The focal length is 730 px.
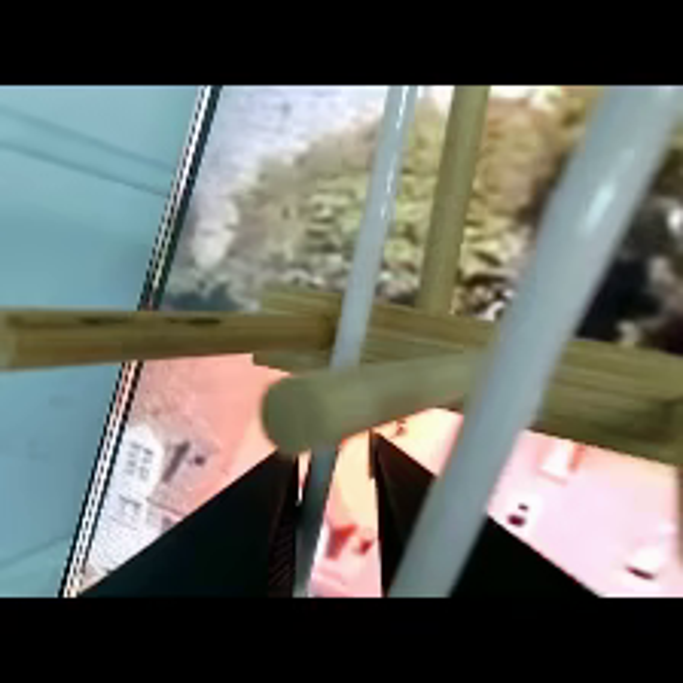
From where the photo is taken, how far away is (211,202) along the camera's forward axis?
1.454ft

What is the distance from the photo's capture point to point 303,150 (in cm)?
41.5

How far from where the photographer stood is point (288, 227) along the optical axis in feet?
1.379

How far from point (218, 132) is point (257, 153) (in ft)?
0.105

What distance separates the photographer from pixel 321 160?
0.410 m

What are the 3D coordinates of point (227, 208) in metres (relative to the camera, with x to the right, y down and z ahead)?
(-0.055, -0.086, 0.438)

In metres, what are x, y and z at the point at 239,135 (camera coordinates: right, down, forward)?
(-0.047, -0.129, 0.434)

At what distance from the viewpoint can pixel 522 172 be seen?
36.0 cm

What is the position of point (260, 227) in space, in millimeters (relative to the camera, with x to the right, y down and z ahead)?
(-34, -74, 428)

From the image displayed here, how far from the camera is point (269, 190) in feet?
1.396

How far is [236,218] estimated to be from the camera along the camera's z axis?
0.436 meters

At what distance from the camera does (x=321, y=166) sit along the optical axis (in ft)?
1.346

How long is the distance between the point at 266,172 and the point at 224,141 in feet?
0.119

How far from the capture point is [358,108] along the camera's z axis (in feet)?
1.310
